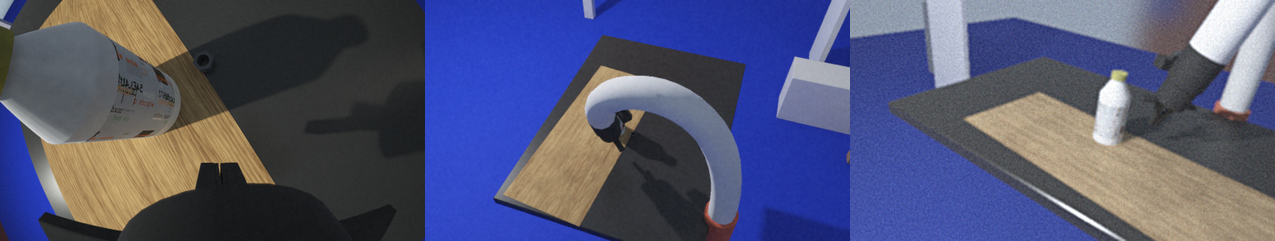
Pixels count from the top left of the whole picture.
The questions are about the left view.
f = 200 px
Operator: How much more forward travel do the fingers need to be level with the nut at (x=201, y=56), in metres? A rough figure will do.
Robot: 0.08 m
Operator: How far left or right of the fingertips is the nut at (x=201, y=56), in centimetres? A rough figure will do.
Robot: Left by 1 cm
